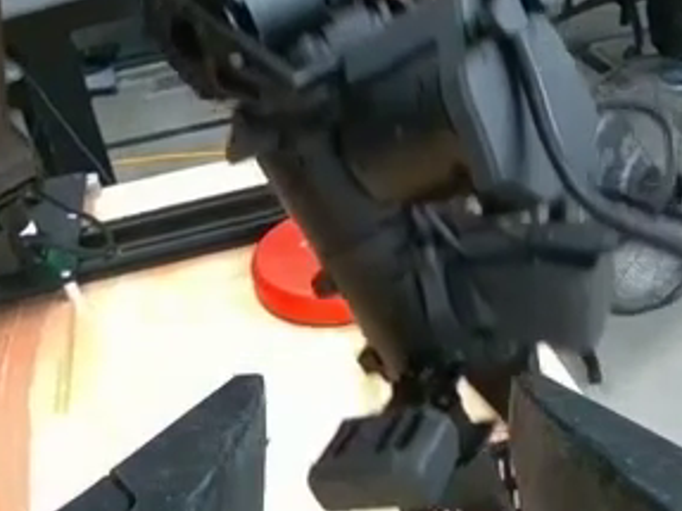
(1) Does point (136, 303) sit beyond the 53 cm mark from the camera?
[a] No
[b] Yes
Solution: [b] Yes
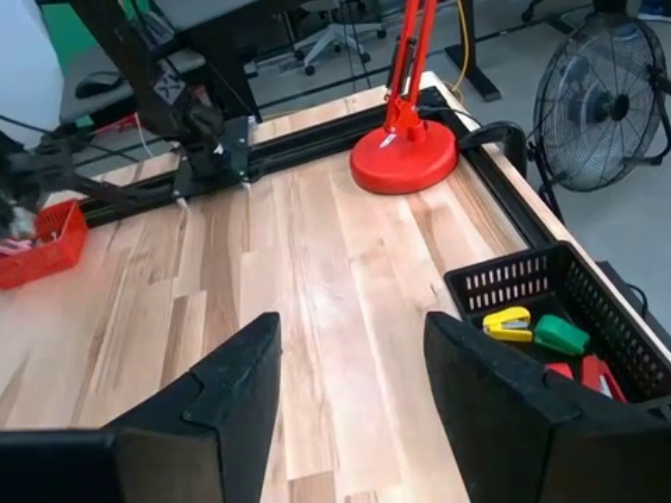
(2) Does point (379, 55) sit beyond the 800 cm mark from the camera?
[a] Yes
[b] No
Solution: [b] No
